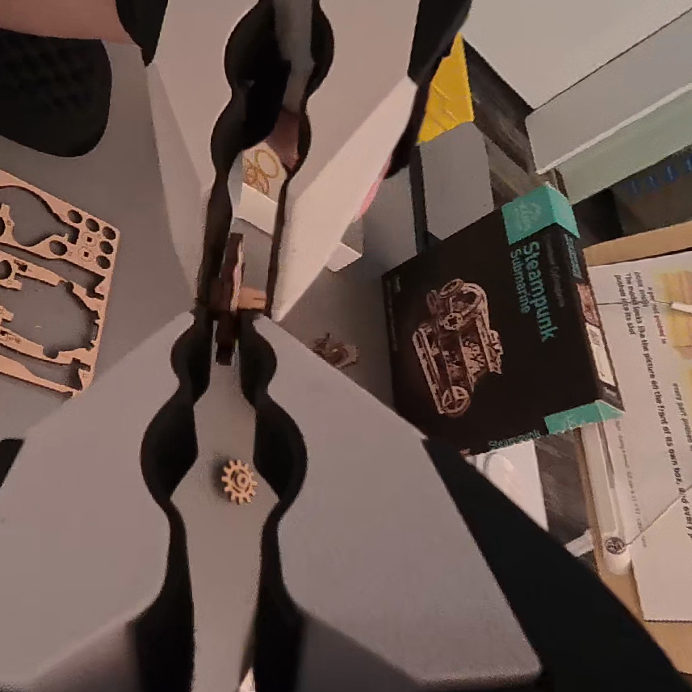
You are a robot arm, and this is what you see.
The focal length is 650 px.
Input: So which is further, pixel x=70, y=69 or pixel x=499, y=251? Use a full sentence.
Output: Between pixel x=70, y=69 and pixel x=499, y=251, the one lying at greater depth is pixel x=499, y=251.
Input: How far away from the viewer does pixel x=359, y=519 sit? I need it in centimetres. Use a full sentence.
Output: Looking through the camera, pixel x=359, y=519 is about 8.3 cm away.
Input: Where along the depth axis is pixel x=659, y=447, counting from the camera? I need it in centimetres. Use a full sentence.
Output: The estimated depth of pixel x=659, y=447 from the camera is 51.8 cm.
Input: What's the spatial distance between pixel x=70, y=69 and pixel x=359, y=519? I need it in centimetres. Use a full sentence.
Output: The distance separating pixel x=70, y=69 and pixel x=359, y=519 is roughly 44.2 cm.
